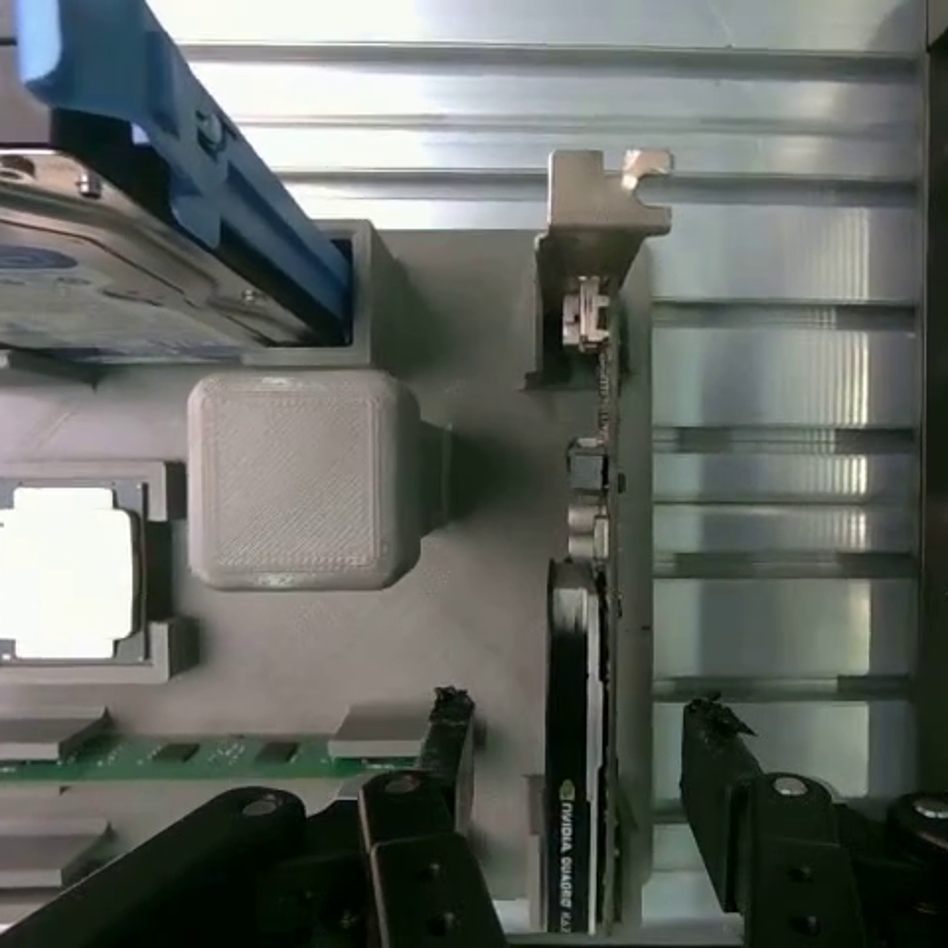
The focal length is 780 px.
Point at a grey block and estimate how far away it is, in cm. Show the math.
Pixel: (307, 492)
Endpoints: (193, 482), (420, 478)
Apparent size = √((420 − 193)² + (482 − 478)²) = 227 px
Actual size ≈ 2.9 cm
Depth = focal length × actual size ÷ apparent size = 780 × 2.9 ÷ 227 = 10.0 cm
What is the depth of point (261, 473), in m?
0.099
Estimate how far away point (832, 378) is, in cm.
24.7
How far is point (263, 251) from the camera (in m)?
0.143
